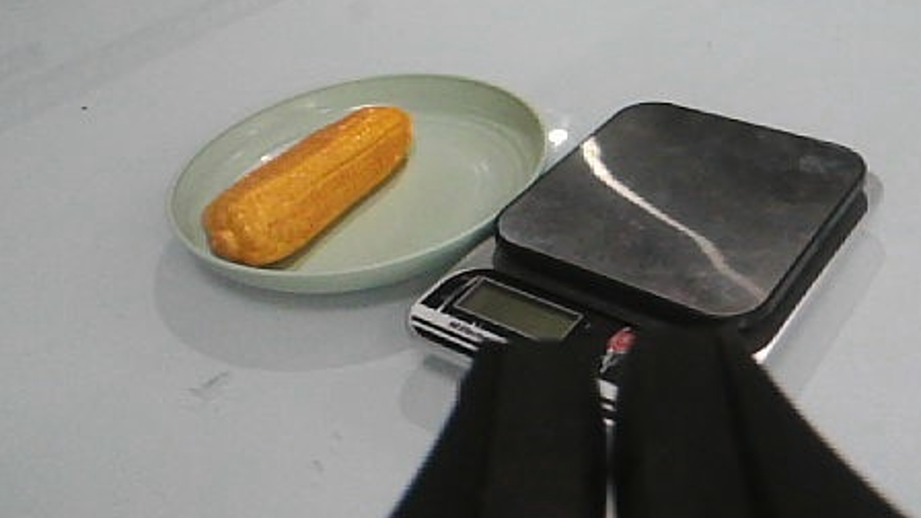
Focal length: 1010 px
Can you tell me if the corn is too wide for a gripper that opens to 1.3 inches? Answer yes or no.
yes
Horizontally in the photo, is the path from the scale located at (697, 218) to the corn to the right or to the left?
left
If the corn stays put, which way does the plate located at (477, 136) go to reach it, right or left?
left
Up or down: where is the plate located at (477, 136) in the image relative to the scale located at (697, 218)?
up
